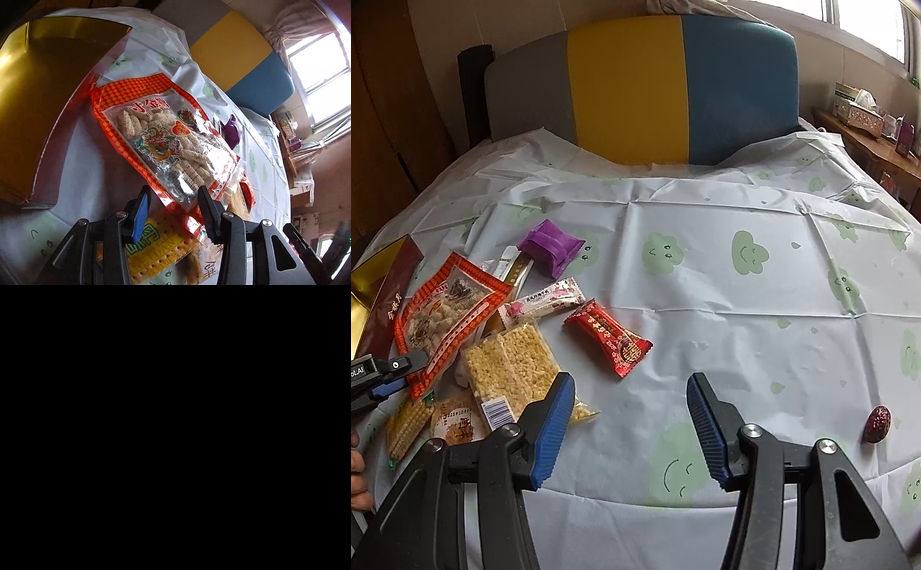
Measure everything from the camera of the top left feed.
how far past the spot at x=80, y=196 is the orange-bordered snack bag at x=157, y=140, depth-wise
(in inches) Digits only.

1.6

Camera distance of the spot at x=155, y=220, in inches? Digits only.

4.1

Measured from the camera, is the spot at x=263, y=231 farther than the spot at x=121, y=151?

no

